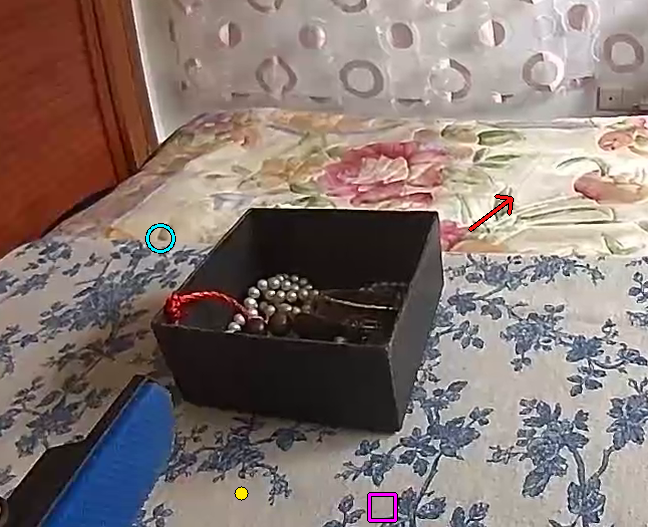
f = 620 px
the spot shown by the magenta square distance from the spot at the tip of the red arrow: 92.9 cm
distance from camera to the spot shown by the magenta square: 26.1 cm
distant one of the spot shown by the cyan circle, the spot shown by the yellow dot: the spot shown by the cyan circle
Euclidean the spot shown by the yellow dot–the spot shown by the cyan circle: 86.3 cm
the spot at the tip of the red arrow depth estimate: 110.2 cm
